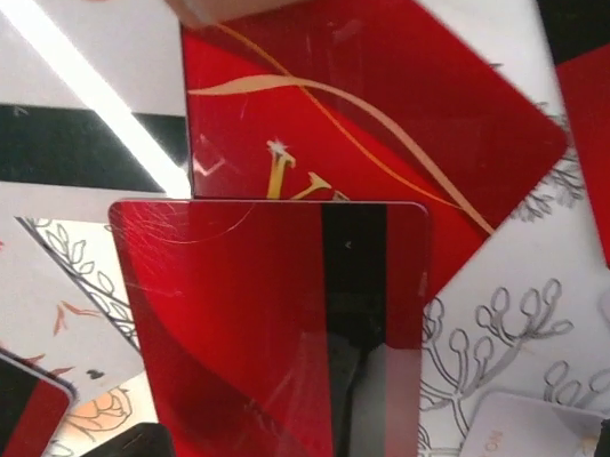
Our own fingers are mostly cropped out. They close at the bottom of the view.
Operator: Lateral offset, tool tip to the red black-striped card @ (278, 286)?
Robot: 2.0 cm to the left or so.
Operator: What forward advance puts the fingertips level with the red black-striped card @ (278, 286)?
Robot: Close to 0.6 cm.
Operator: Which direction, up or down in its own view, must the hand go to point right at the red black-striped card @ (278, 286)?
Robot: Move up in the image.
